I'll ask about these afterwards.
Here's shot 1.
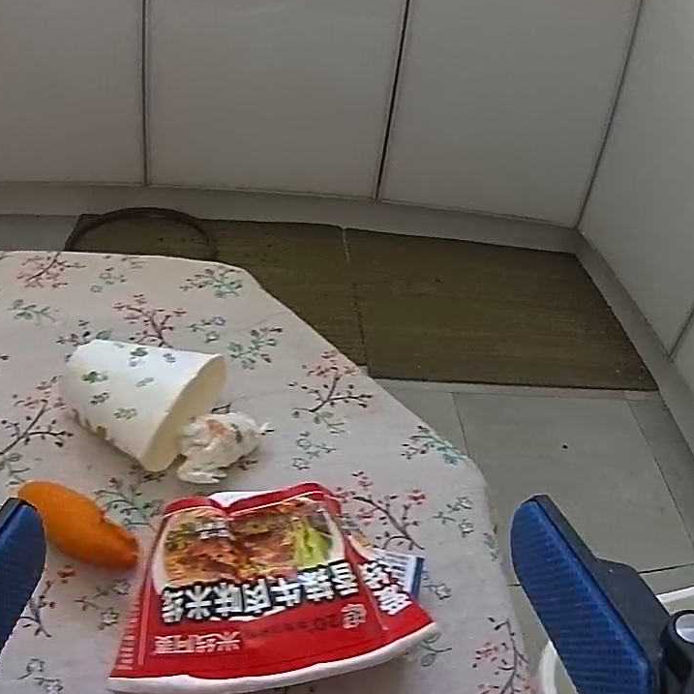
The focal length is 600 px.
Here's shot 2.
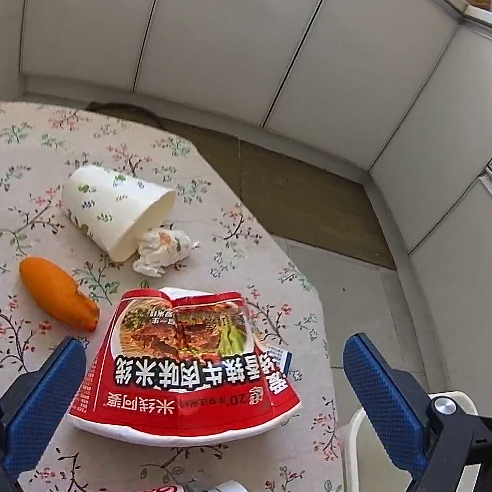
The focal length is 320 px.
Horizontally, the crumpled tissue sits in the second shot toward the left.
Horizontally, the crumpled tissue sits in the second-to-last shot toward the left.
